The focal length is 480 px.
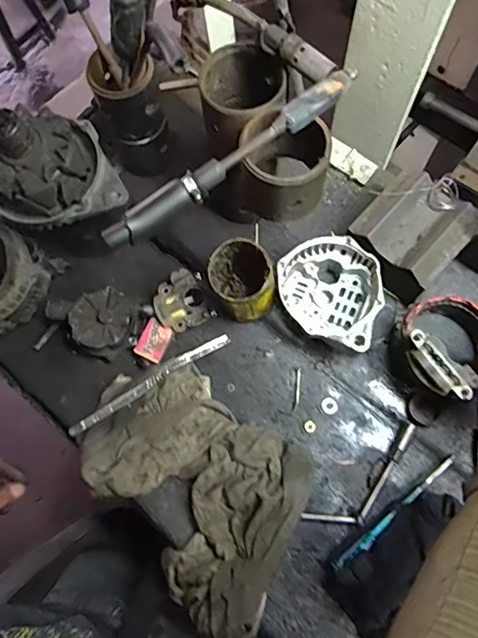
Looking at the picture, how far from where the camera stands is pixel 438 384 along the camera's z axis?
0.523 m

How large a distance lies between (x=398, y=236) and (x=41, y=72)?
2.327 m

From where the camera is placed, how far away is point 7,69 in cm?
229.7

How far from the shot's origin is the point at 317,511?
0.584 meters

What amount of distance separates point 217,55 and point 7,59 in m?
2.302

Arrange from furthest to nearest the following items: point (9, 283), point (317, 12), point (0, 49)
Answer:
point (0, 49)
point (317, 12)
point (9, 283)

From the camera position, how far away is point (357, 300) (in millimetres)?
640

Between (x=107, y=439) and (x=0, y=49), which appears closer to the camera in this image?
(x=107, y=439)

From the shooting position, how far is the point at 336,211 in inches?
27.41

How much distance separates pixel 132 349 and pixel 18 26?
89.10 inches

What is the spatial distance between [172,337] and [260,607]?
34.2 centimetres

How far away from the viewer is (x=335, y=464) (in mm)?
600

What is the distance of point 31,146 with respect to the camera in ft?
1.631

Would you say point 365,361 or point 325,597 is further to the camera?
point 365,361

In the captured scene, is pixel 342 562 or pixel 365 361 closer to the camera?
pixel 342 562

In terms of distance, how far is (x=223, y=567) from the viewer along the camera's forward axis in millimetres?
541

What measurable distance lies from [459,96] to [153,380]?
896 millimetres

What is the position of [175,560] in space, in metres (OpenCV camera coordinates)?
(-0.076, 0.289, 0.573)

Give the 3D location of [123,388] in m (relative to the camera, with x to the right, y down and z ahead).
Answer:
(-0.153, 0.093, 0.635)

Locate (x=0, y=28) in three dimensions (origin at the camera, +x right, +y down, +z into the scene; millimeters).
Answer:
(-1109, -1350, 2229)

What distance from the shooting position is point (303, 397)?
0.620 meters

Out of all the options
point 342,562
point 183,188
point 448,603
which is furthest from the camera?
point 342,562

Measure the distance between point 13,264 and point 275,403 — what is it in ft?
1.209
